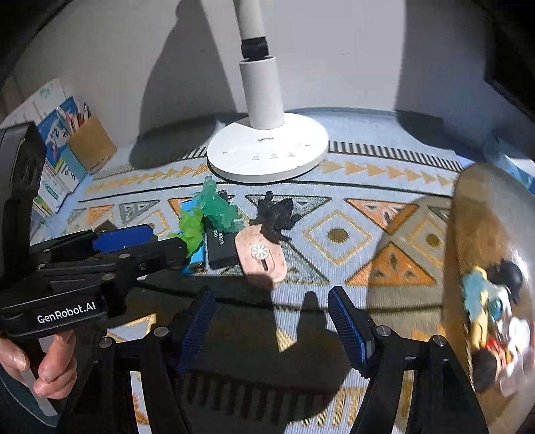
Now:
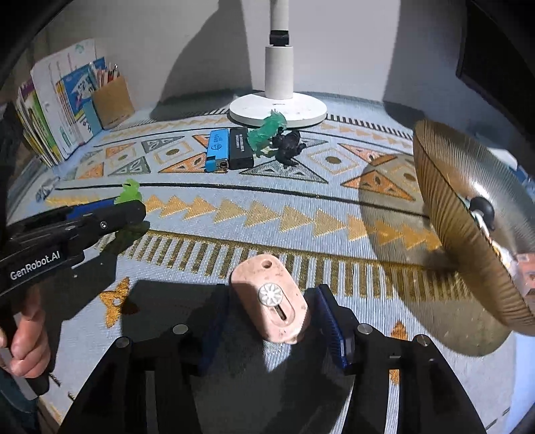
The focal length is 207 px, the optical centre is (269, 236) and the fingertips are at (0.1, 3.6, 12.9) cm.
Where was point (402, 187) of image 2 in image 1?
[422, 263]
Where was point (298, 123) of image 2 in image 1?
[292, 173]
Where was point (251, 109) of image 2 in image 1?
[233, 153]
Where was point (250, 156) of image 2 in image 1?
[231, 255]
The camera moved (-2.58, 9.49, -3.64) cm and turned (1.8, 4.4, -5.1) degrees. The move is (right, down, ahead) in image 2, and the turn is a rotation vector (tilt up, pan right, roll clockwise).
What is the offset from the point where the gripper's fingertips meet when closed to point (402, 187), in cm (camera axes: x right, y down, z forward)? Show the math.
In image 1: (422, 263)
Lens distortion: too large to triangulate
Estimated depth: about 18.9 cm
Right of the camera: about 14.6 cm
Down from the camera: about -5.5 cm
From the fingertips = (right, down, depth) - fingertips = (14.6, -5.5, 18.9) - (0.1, 3.6, 12.9) = (14.5, -9.1, 6.0) cm
Would closing now pinch that exact spot? no
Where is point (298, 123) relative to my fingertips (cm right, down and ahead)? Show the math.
In image 1: (292, 173)
Lens distortion: too large to triangulate
Estimated depth: about 24.7 cm
Right of the camera: about 3.9 cm
Down from the camera: about -15.3 cm
From the fingertips = (right, down, depth) - fingertips = (3.9, -15.3, 24.7) - (0.1, 3.6, 12.9) = (3.8, -18.9, 11.8) cm
Would closing now pinch that exact spot? no
